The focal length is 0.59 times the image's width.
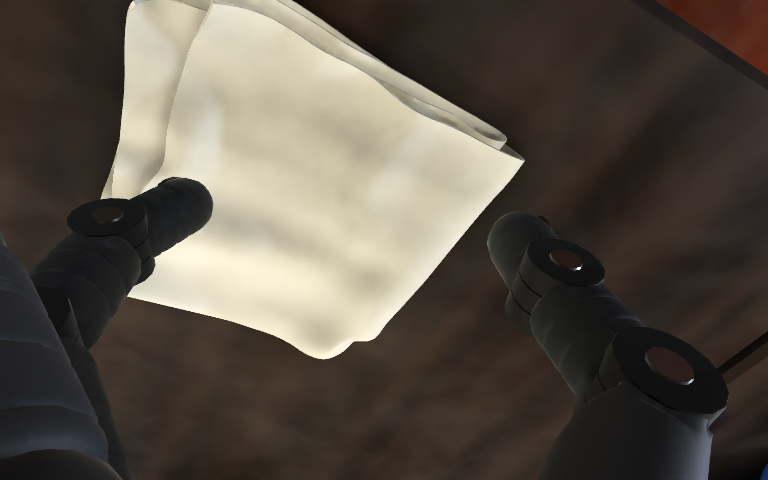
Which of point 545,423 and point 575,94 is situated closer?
point 575,94

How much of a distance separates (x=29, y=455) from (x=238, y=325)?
193mm

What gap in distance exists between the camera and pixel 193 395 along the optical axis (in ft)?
0.847

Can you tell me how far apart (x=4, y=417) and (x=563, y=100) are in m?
0.173

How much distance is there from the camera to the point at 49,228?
0.191 m

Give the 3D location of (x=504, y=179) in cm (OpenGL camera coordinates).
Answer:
(4.5, 2.2, -17.2)

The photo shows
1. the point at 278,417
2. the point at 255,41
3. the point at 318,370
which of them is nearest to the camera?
the point at 255,41

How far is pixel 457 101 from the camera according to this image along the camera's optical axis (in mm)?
166

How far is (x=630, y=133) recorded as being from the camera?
0.574ft

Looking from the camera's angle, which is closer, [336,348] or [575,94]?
[575,94]

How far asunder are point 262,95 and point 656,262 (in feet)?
0.609

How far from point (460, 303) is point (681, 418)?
0.475ft

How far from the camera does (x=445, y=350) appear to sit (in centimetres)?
24.3

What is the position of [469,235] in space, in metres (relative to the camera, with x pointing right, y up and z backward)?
(0.037, 0.002, -0.200)

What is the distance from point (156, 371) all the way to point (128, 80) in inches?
6.24

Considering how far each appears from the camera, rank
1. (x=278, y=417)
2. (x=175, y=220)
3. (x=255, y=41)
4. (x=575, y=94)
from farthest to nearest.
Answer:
(x=278, y=417) → (x=575, y=94) → (x=255, y=41) → (x=175, y=220)

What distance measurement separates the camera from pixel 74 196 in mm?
183

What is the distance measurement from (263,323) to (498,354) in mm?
124

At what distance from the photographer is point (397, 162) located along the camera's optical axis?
16.4cm

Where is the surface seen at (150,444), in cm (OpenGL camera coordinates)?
(-14.4, -12.6, -28.5)

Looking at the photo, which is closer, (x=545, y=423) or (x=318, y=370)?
(x=318, y=370)

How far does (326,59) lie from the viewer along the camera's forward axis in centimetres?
14.7

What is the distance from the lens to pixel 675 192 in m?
0.191
